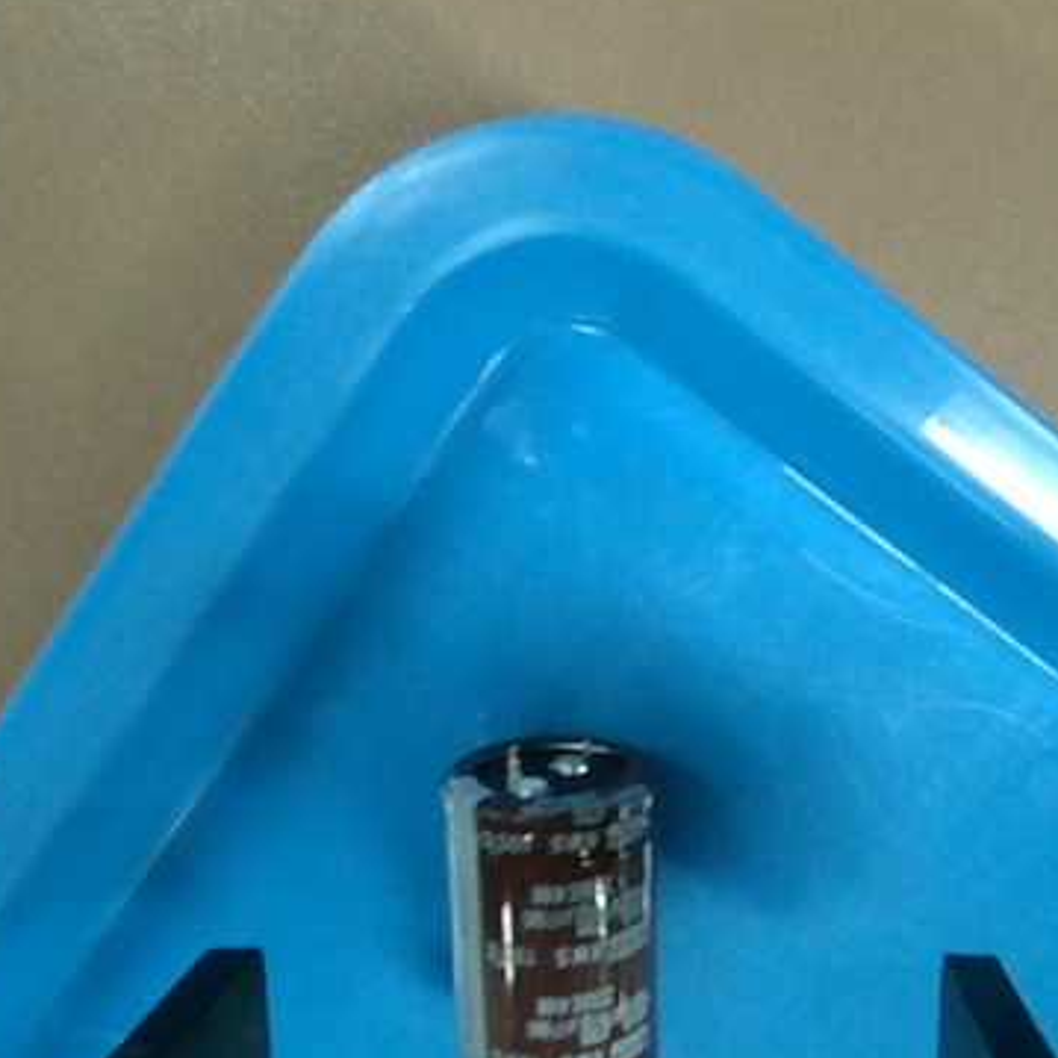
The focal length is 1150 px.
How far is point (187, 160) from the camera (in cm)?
15.7
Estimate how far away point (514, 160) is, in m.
0.129
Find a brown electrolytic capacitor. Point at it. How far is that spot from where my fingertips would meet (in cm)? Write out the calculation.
Where the fingertips would meet: at (603, 1016), depth ≈ 16.4 cm
Brown electrolytic capacitor: at (561, 923), depth ≈ 15.1 cm
Forward = object depth - fingertip depth = 15.1 - 16.4 = -1.3 cm
Right of the fingertips ≈ -0.5 cm
Down from the fingertips ≈ -1.7 cm
Distance = sqrt(forward^2 + right^2 + down^2) = sqrt((-1.3)^2 + (-0.5)^2 + (-1.7)^2) = 2.2 cm
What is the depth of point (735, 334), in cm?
14.0
